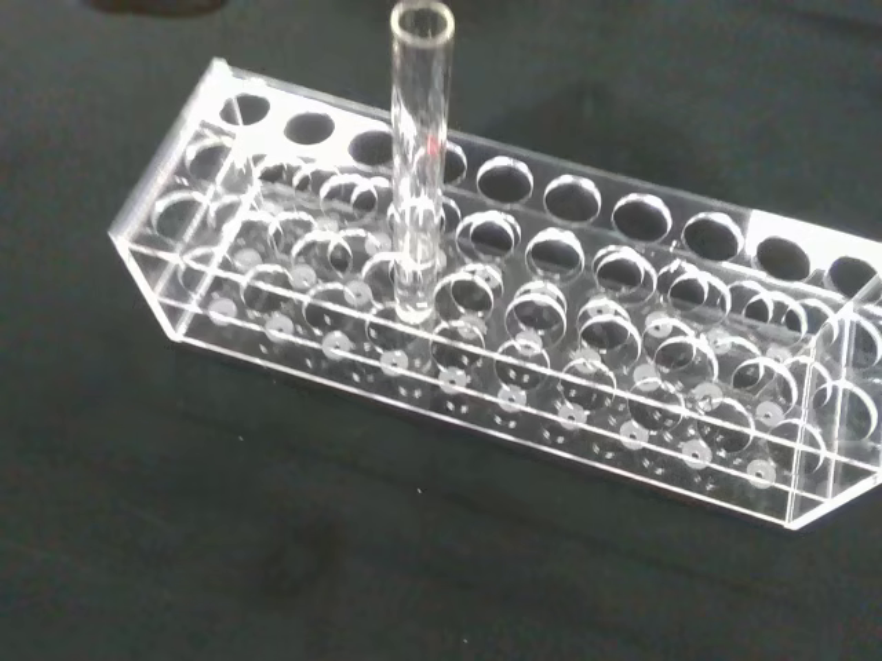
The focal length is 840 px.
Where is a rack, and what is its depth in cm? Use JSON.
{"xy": [495, 344], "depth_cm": 27.9}
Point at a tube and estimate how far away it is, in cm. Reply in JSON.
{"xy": [418, 164], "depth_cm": 24.5}
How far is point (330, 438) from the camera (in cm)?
31.7
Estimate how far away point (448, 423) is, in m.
0.321
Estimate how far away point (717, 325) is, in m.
0.292
